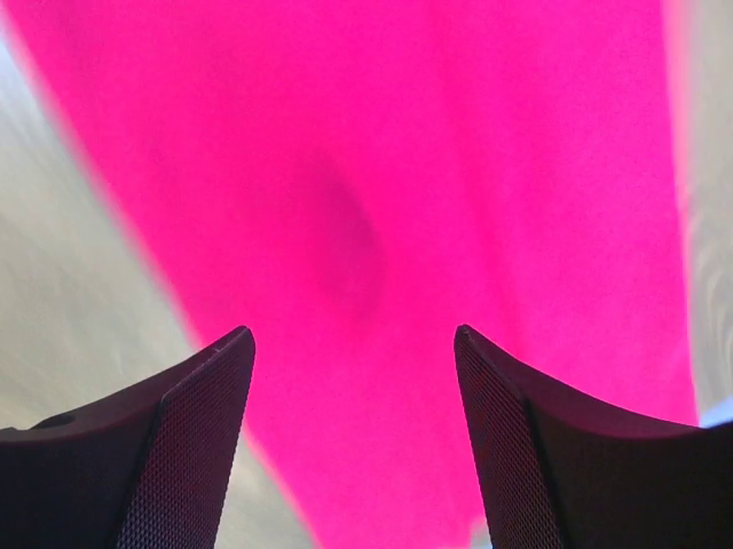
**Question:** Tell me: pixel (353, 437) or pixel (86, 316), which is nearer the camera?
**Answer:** pixel (86, 316)

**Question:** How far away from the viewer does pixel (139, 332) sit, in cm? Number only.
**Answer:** 21.0

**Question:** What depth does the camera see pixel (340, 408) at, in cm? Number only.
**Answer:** 24.5

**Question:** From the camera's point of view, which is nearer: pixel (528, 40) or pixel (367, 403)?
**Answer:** pixel (528, 40)

